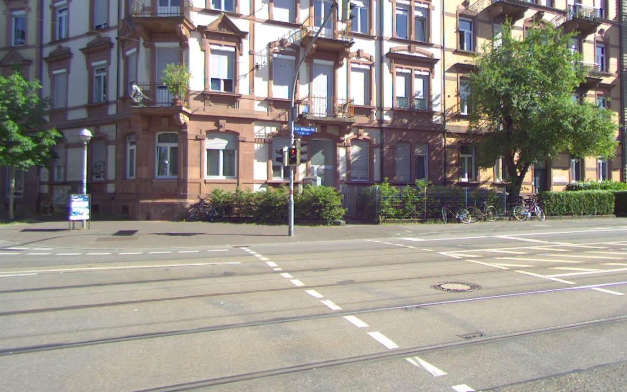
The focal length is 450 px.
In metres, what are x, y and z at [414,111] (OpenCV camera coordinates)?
(5.47, -4.38, 23.79)

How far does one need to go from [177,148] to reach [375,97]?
33.3 ft

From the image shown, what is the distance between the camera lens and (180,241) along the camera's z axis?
13.9 metres

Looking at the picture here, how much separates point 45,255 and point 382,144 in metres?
16.2

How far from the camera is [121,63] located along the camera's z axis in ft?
70.9

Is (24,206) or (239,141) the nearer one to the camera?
(239,141)

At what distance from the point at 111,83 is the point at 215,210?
8.87 metres

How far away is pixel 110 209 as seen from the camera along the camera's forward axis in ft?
72.3

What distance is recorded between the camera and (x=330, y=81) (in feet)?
73.4

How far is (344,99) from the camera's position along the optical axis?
73.8ft

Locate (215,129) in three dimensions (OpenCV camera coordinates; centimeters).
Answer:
(-437, -288, 2049)

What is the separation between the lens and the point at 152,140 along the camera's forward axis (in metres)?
20.1

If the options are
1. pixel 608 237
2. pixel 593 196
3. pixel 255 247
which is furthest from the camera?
pixel 593 196

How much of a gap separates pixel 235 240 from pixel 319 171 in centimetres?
933

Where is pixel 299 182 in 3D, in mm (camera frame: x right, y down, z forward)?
(-655, -658, 21816)

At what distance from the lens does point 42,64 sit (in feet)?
83.8

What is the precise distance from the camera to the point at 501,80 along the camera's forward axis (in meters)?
19.4

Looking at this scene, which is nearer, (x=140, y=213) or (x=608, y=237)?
(x=608, y=237)

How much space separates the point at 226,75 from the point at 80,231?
28.8ft

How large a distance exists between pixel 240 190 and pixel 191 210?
7.71ft

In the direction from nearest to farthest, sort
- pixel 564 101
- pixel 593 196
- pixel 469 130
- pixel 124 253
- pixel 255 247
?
pixel 124 253
pixel 255 247
pixel 564 101
pixel 593 196
pixel 469 130

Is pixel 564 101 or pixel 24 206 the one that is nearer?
pixel 564 101

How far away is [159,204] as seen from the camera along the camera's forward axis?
65.3 ft
